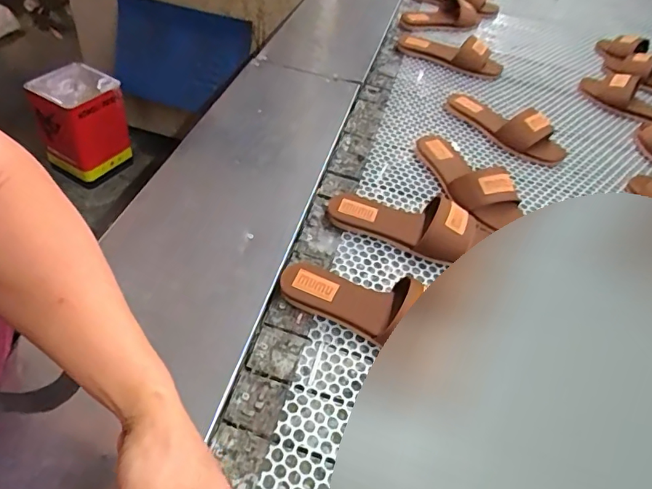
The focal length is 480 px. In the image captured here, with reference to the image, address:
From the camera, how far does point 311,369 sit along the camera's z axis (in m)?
0.568

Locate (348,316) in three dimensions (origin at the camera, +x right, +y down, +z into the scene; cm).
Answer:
(2.6, 8.8, 59.7)

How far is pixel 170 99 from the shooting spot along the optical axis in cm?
178.6

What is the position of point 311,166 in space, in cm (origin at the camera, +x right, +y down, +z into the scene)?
(-2.4, -12.5, 77.6)

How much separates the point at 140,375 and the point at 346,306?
1.012ft

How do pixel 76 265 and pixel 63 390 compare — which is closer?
pixel 76 265

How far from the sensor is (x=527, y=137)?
0.960 m

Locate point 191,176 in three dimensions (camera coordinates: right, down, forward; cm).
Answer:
(-21.6, -10.9, 75.5)

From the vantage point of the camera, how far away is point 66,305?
327 mm

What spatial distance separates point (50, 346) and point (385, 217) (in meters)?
0.512

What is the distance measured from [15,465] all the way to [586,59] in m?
1.446

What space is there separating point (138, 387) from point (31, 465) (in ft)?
0.636

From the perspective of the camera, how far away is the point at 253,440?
498 millimetres

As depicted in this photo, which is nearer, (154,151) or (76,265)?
(76,265)

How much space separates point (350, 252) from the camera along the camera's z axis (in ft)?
2.329

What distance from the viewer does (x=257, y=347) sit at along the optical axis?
1.879ft

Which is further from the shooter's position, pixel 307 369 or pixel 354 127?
pixel 354 127

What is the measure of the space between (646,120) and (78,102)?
5.383 ft

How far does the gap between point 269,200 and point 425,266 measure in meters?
0.248

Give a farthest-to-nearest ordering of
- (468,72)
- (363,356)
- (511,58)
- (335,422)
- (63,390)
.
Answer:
(511,58)
(468,72)
(363,356)
(335,422)
(63,390)

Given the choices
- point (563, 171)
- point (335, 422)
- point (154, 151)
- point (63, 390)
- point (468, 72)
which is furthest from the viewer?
point (154, 151)

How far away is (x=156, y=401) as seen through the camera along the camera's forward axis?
341 millimetres

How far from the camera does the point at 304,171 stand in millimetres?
762
